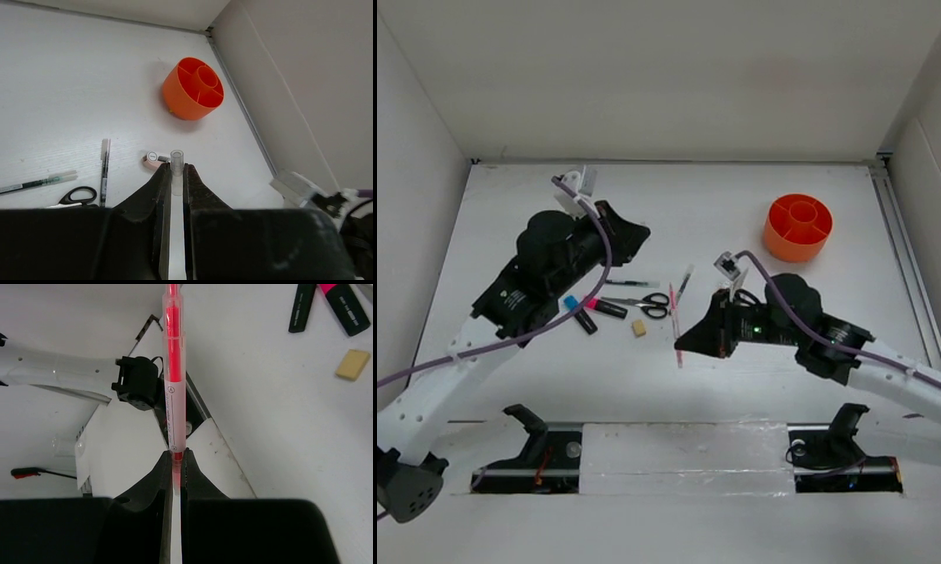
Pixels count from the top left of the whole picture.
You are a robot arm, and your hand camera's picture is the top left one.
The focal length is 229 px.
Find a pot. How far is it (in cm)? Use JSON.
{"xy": [174, 99], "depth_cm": 55.6}
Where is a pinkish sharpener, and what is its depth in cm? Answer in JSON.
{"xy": [152, 159], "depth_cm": 49.1}
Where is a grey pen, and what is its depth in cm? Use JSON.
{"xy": [104, 170], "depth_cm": 44.3}
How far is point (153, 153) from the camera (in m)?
0.50
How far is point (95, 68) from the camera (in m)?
0.52
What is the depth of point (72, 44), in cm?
51.2
